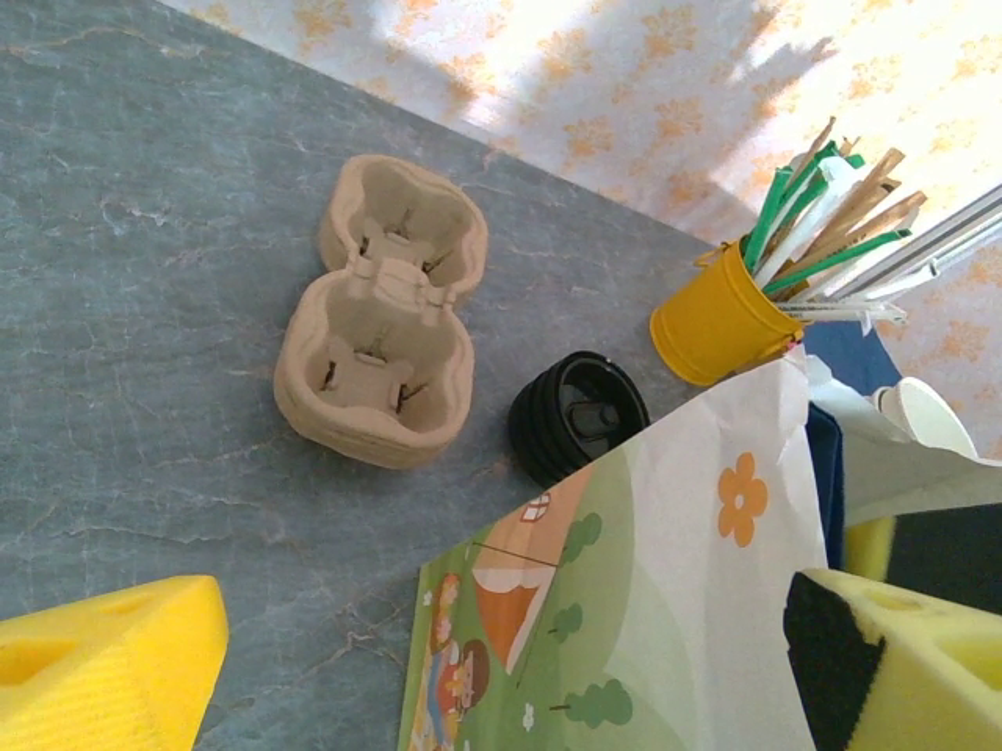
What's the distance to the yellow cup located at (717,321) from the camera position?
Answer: about 536 mm
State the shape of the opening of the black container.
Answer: Round
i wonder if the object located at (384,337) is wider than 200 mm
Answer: no
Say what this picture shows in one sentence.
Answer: A robot or hand-held gripper's view of a marbled surface with a beige two-compartment tray, a black ribbed container, a yellow container of sticks and a printed cartoon sheet or bag.
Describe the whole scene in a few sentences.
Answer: A gray-green, marbled surface holds a beige molded tray with two compartments, a black ribbed container and a yellow bucket-like cup full of sticks and straw-like items. A sheet or bag with a cartoon landscape printed on it lies in the foreground, and a pale wall covering with an orange floral pattern is behind. Yellow gripper fingers show at the bottom corners.
